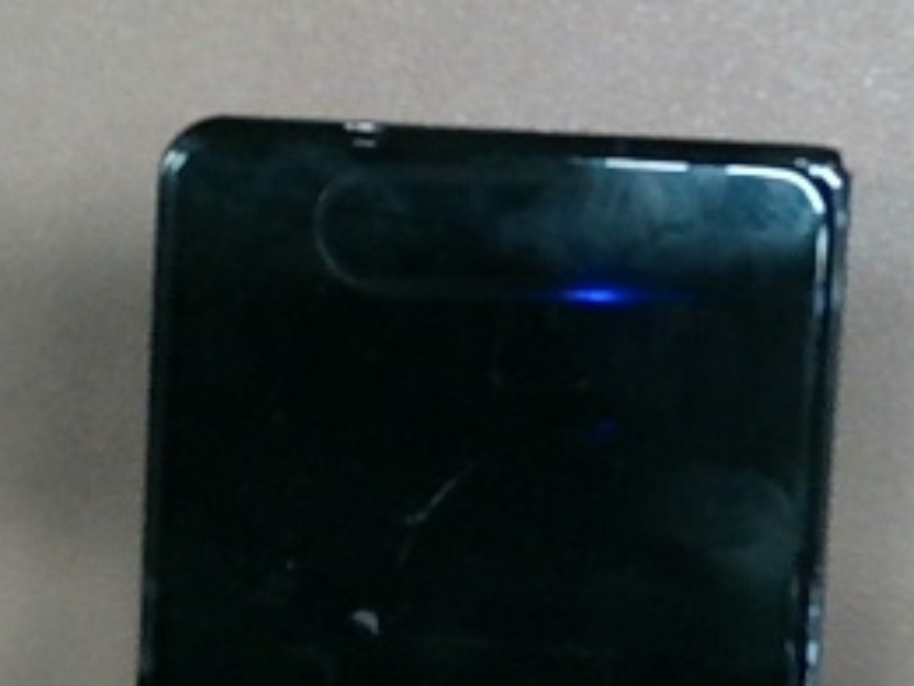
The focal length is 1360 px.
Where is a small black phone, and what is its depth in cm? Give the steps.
Location: (492, 446)
Edges: (146, 607), (817, 640)
Apparent size = sqrt((817 - 146)**2 + (640 - 607)**2) = 672 px
Physical size ~ 6.8 cm
Depth = focal length * physical size / apparent size = 1360 * 6.8 / 672 = 13.8 cm
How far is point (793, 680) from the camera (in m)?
0.131
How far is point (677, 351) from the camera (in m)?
0.131
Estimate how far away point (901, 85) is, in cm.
14.6
